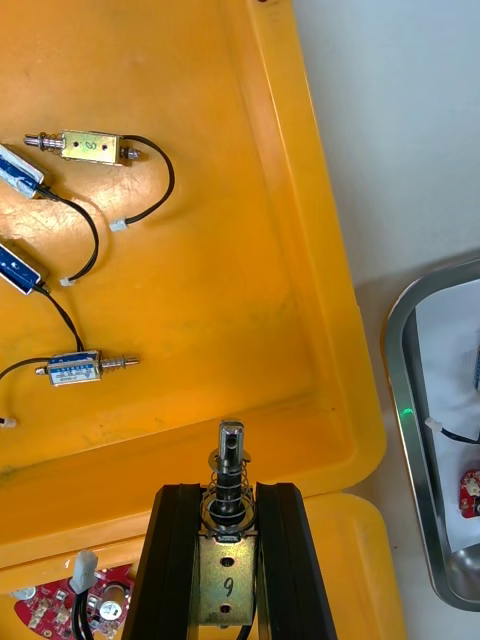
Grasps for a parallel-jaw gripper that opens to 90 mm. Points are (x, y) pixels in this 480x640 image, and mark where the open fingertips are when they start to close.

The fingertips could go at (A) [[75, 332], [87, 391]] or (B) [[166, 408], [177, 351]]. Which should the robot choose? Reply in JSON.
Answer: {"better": "A", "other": "misses"}

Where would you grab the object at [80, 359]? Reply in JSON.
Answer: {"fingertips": [[86, 334], [94, 389]]}

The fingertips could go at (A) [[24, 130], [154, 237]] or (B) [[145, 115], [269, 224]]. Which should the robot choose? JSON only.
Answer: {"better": "A", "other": "slips"}

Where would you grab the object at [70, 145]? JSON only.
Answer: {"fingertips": [[88, 94], [161, 246]]}

